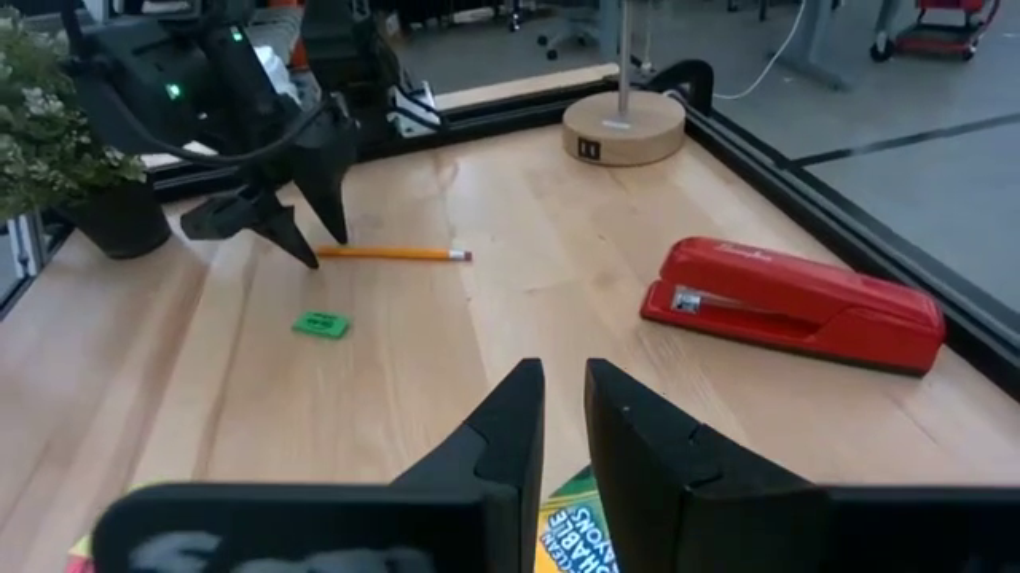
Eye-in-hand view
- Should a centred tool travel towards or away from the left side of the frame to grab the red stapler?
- away from
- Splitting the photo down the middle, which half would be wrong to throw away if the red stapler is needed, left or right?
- right
